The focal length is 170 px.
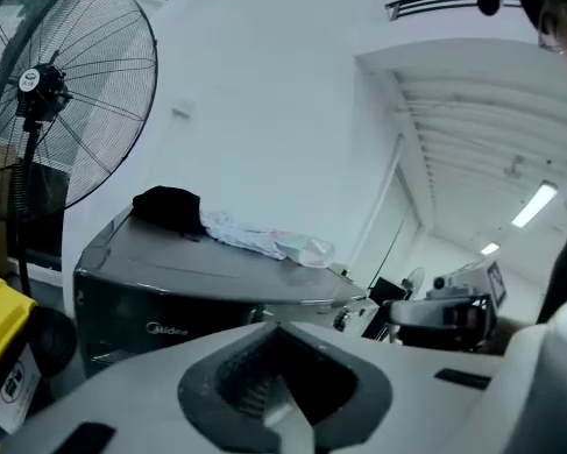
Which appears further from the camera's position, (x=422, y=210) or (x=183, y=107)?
(x=422, y=210)

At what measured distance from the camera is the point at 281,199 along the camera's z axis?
110.6 centimetres

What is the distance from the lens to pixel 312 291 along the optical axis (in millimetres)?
320

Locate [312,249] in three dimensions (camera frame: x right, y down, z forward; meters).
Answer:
(0.081, 0.063, 0.484)

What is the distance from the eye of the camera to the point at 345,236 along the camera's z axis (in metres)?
1.71

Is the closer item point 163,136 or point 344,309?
point 344,309

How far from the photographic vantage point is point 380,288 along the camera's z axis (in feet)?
6.40

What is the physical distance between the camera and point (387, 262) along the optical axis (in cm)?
307.5

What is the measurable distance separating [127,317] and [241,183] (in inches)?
34.17

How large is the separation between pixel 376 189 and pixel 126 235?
2090mm

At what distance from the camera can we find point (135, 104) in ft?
1.32

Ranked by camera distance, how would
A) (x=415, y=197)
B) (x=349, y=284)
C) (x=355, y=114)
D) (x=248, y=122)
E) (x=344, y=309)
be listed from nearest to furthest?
1. (x=344, y=309)
2. (x=349, y=284)
3. (x=248, y=122)
4. (x=355, y=114)
5. (x=415, y=197)

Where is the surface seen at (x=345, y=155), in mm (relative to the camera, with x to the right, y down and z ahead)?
(494, -575, 1322)

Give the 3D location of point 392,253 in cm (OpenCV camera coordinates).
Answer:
(214.8, 49.8, 312.7)

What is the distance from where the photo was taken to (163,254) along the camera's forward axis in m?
0.21

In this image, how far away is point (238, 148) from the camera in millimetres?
853

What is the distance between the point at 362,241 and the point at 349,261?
268 millimetres

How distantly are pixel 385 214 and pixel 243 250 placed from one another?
8.401ft

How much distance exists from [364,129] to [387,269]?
2834 millimetres

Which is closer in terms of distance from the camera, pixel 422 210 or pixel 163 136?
pixel 163 136

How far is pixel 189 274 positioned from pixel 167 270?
28mm

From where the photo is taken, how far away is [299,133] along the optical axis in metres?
1.02

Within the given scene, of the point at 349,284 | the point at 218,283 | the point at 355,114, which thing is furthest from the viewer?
the point at 355,114
